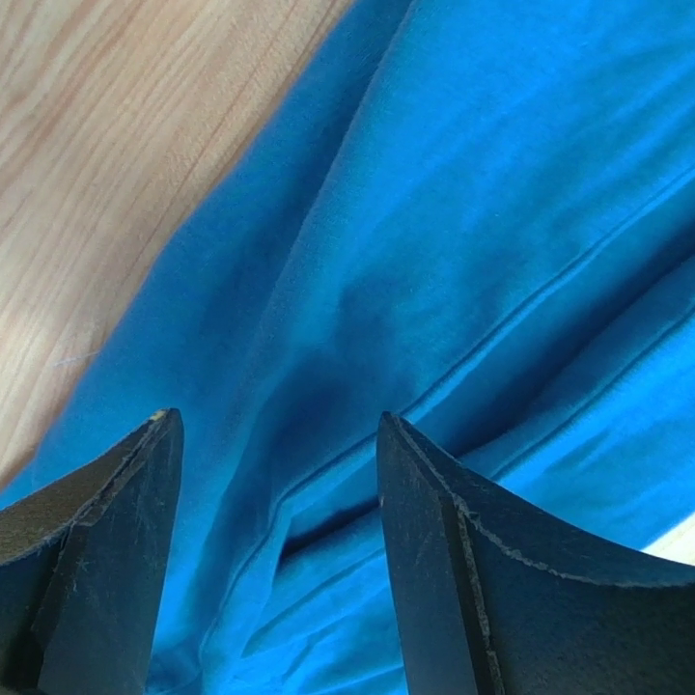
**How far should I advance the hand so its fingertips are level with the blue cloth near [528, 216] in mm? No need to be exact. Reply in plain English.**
Around 47mm to go.

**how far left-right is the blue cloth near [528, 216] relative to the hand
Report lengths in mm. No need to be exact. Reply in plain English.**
62mm right.

